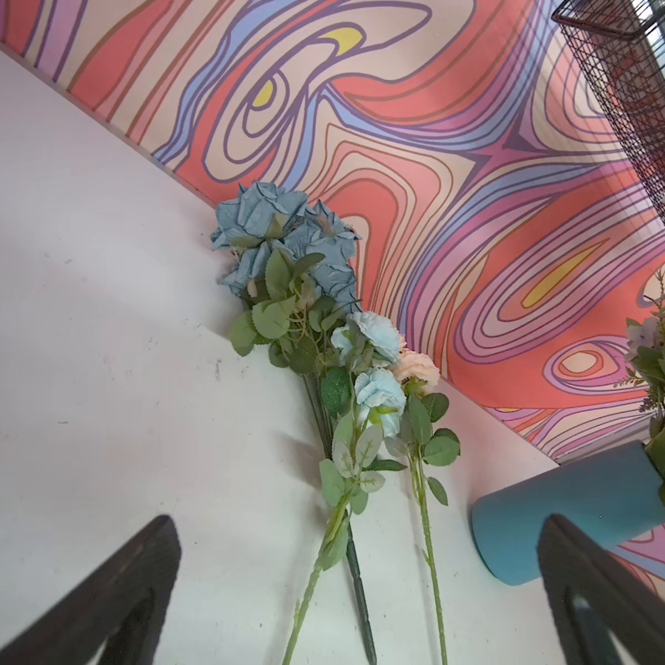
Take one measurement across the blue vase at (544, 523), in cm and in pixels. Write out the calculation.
Actual size ≈ 20.7 cm
Edge pixels: (478, 549), (660, 478)
Size in pixels = sqrt((660 - 478)^2 + (549 - 478)^2) = 195 px
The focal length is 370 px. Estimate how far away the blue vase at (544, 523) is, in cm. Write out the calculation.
Distance from the camera = focal length * actual size / size in pixels = 370 * 20.7 / 195 = 39.3 cm
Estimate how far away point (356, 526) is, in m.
0.350
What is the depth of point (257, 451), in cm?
31.9
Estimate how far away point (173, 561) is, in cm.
9.3
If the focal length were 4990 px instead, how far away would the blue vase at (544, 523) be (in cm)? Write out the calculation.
Distance from the camera = focal length * actual size / size in pixels = 4990 * 20.7 / 195 = 529.7 cm
